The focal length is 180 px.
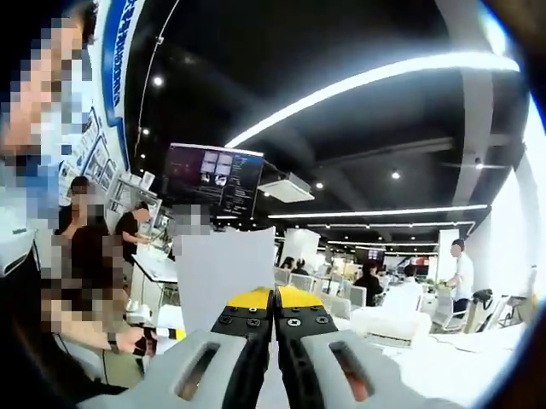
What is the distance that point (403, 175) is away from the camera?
8.380 feet

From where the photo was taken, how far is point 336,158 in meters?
2.83

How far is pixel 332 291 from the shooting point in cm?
374.7

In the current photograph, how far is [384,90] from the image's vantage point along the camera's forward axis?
1444 mm

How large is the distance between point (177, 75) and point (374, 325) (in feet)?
10.71

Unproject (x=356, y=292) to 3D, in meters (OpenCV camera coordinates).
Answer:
(1.143, 1.186, 2.095)

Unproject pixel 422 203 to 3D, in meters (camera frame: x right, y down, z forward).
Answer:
(3.410, -0.084, 3.065)

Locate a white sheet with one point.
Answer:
(223, 271)

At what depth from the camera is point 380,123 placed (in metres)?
1.92

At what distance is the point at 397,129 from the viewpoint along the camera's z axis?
1.87m

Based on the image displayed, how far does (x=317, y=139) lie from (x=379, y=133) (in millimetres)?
960

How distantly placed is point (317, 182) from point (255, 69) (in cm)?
250.5

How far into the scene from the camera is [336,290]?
153.61 inches

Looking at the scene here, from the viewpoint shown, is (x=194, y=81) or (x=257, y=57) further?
(x=194, y=81)

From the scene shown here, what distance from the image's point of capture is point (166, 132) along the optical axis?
3038mm

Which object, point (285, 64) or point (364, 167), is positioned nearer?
point (285, 64)

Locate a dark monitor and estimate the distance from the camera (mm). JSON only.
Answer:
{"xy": [213, 175], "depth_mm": 906}

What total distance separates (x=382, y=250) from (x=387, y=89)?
2.61m

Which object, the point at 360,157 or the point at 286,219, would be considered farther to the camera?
the point at 286,219
